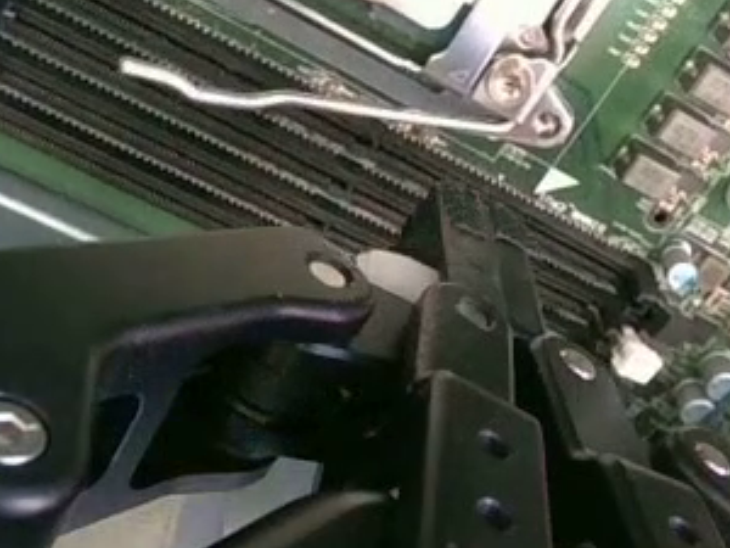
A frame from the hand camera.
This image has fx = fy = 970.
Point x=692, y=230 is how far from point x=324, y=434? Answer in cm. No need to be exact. 12 cm.
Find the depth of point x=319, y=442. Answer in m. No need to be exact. 0.11 m.
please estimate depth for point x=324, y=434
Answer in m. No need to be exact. 0.11 m.
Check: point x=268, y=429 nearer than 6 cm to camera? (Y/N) N.
